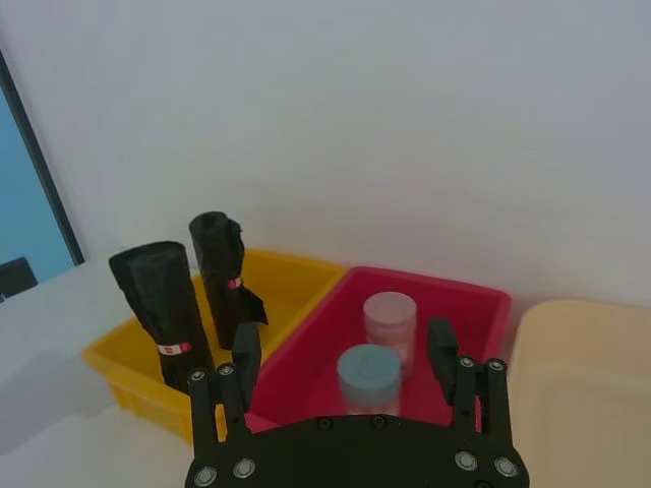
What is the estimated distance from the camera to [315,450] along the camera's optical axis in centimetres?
10.5

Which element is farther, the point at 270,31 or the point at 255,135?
the point at 255,135

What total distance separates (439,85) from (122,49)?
1.403ft

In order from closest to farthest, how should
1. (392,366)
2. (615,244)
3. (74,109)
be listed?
(392,366)
(615,244)
(74,109)

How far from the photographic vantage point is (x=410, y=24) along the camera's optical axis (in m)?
0.344

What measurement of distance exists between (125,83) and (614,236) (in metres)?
0.609

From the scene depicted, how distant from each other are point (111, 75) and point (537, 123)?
0.549 m

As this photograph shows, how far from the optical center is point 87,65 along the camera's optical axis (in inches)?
22.61

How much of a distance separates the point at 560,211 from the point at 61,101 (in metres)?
0.736

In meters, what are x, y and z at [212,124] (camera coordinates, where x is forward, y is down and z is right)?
(0.507, -0.152, -0.146)

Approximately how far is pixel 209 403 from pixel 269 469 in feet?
0.150

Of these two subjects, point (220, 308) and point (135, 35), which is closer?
point (220, 308)

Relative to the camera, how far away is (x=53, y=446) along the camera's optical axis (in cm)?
37.2

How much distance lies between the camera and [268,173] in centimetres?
49.8

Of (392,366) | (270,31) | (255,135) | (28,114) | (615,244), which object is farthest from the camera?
(28,114)

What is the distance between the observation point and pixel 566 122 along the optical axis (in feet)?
1.048

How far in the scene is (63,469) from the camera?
35.1 cm

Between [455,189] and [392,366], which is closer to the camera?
[392,366]

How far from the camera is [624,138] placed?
30.5cm

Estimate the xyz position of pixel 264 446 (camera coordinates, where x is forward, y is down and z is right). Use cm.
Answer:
(10.7, 5.5, -1.7)

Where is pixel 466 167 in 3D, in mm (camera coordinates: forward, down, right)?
(375, -72, 131)

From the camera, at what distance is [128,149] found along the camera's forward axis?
2.017 feet

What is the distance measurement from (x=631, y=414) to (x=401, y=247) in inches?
9.97
